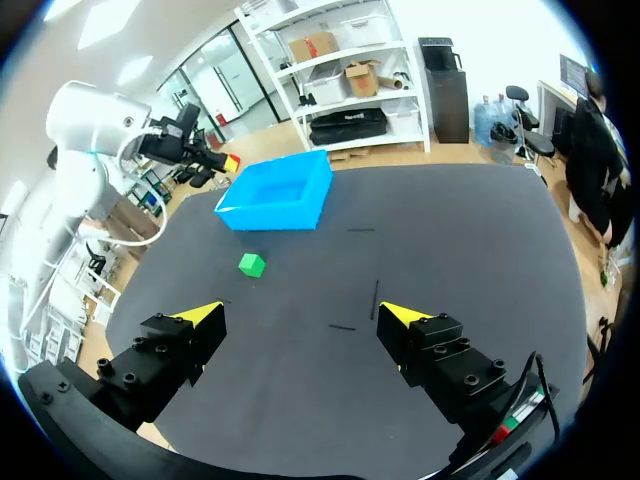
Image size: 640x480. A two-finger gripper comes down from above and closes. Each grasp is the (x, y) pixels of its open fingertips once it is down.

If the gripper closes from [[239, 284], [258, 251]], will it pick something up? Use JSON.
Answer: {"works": true}

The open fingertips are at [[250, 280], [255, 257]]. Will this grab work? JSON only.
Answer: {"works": true}

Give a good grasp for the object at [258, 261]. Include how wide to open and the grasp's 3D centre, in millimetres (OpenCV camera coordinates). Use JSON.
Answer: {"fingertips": [[240, 279], [271, 258]], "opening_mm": 71, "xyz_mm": [-94, 64, 366]}

